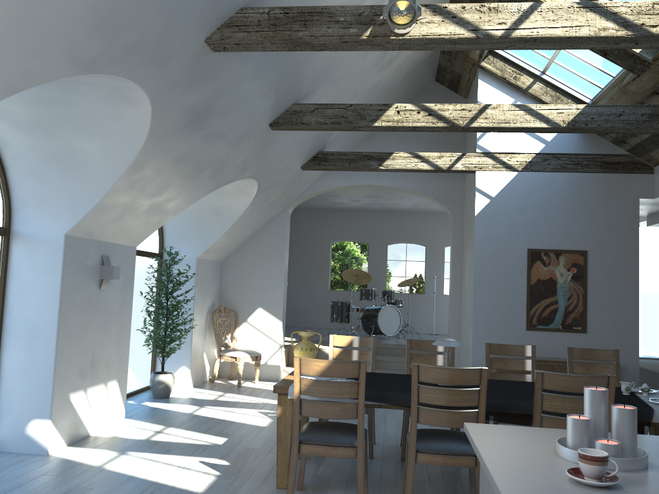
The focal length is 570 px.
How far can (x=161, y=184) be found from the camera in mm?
5270

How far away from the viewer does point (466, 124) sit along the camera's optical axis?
561 centimetres

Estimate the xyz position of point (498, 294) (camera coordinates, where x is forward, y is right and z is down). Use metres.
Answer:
(7.35, 2.18, 0.61)

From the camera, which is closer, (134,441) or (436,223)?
(134,441)

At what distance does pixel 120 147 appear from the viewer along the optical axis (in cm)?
450

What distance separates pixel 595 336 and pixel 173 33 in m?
6.13

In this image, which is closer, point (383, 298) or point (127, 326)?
point (127, 326)

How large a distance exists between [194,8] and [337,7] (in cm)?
93

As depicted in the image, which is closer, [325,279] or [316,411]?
[316,411]

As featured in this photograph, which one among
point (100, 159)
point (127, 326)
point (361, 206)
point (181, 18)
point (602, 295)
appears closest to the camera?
point (181, 18)

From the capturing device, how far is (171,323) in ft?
23.6

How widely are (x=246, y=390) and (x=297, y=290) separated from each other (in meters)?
6.31

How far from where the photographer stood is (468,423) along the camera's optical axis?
8.24 feet

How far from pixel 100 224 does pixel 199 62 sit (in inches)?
74.1

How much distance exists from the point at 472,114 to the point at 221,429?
13.2ft

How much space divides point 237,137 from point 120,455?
304cm

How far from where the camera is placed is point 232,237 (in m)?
8.32

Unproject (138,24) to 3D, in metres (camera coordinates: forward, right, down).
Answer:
(3.32, -1.11, -1.29)

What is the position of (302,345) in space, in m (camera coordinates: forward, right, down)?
(9.19, -0.43, 1.58)

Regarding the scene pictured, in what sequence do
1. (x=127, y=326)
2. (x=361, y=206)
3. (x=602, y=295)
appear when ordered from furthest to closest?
(x=361, y=206), (x=602, y=295), (x=127, y=326)

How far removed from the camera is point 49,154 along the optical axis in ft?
15.2

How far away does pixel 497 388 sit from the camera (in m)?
4.35

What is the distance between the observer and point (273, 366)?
8891 millimetres
